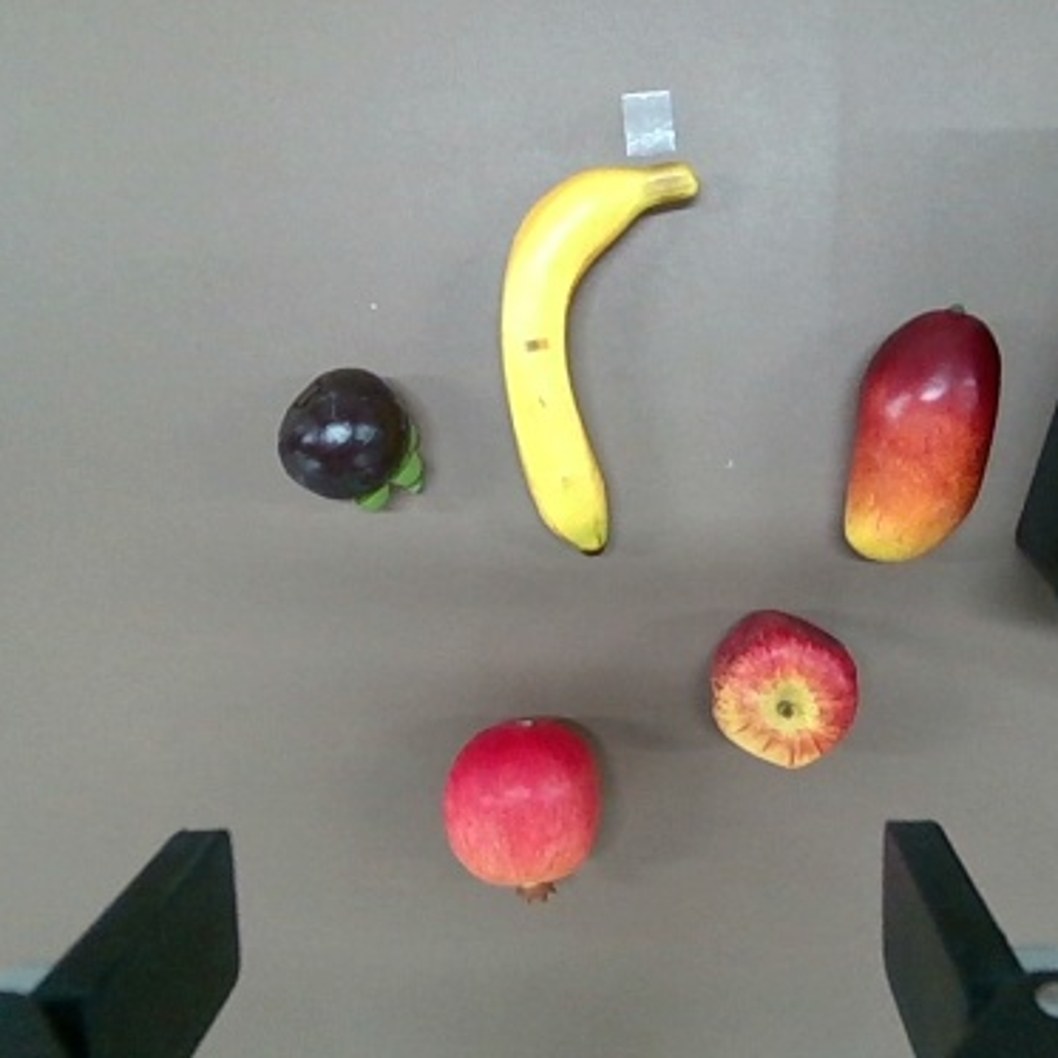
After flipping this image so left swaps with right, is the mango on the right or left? left
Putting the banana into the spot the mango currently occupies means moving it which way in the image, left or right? right
